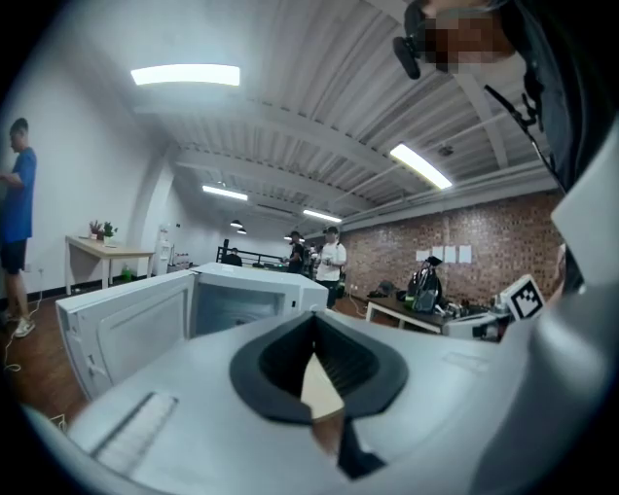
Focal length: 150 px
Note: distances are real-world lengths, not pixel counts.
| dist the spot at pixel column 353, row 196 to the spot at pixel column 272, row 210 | 2.62 m |
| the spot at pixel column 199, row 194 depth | 3.69 m |
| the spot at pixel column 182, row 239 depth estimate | 3.43 m |
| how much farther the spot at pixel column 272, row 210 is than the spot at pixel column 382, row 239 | 1.08 m |
